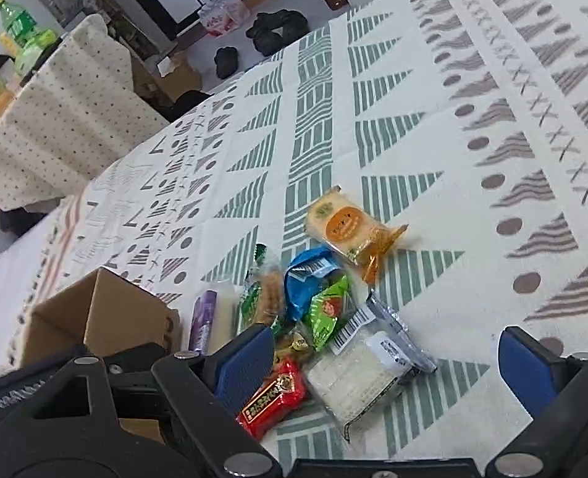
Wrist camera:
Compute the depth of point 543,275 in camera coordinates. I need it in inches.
approx. 9.4 inches

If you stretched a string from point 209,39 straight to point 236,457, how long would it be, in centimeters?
approx. 290.7 centimeters

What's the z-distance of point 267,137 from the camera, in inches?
approx. 21.8 inches

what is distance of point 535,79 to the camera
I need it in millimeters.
approx. 331 millimeters

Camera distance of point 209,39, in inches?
approx. 103.7 inches

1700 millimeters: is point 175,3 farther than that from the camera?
yes

